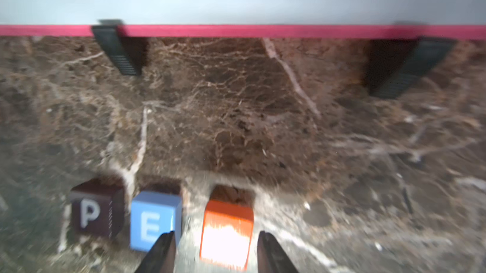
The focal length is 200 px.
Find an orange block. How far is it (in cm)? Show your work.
Position in the image: (228, 219)
Edges: (202, 231), (250, 239)
Apparent size = √((250 - 202)² + (239 - 231)²) = 49 px
Physical size ≈ 2.8 cm
Depth = focal length × physical size / apparent size = 200 × 2.8 / 49 = 11.4 cm
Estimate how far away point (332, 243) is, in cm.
12.4
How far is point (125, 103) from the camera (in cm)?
13.5
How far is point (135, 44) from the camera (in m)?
0.117
